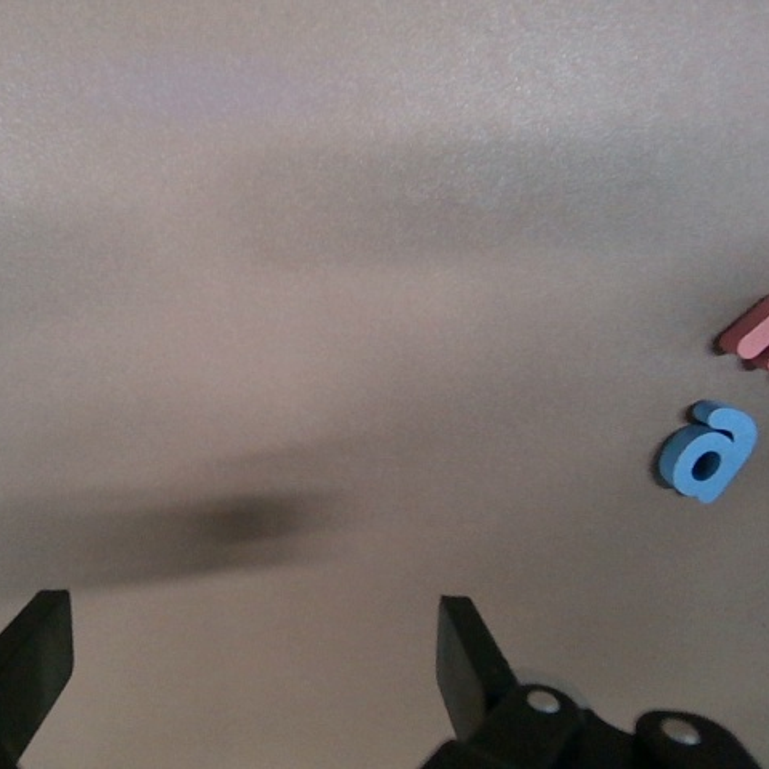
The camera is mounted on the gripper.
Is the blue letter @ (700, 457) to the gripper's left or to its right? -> Right.
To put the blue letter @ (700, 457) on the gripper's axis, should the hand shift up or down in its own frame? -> Up.
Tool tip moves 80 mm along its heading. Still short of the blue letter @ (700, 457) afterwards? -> No.
